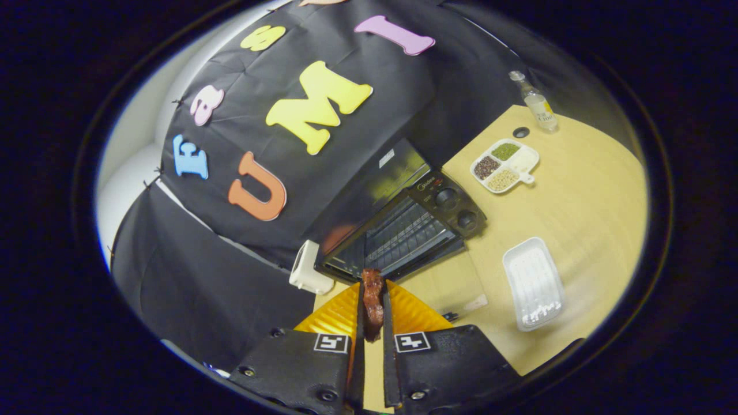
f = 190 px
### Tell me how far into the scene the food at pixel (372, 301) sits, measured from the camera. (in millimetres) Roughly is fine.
About 108 mm

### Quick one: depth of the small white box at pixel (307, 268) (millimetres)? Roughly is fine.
About 624 mm

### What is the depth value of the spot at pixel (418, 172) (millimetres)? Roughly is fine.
About 261 mm

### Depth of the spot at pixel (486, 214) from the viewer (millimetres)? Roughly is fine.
About 346 mm

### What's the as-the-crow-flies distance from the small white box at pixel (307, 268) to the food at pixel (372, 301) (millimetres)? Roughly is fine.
About 598 mm

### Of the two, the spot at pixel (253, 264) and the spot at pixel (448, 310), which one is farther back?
The spot at pixel (253, 264)

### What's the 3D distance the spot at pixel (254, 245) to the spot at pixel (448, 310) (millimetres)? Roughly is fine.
About 965 mm

